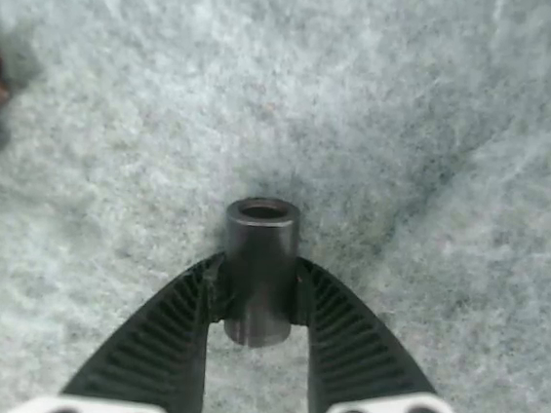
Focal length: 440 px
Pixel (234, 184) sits 11.4 cm from the camera.
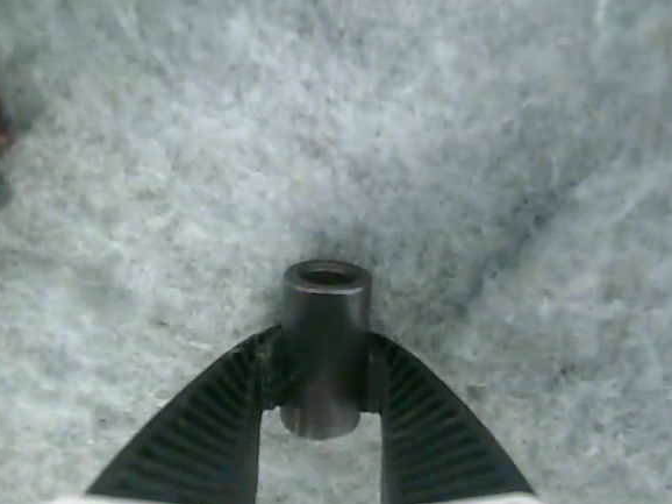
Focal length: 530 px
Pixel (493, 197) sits 11.0 cm from the camera.
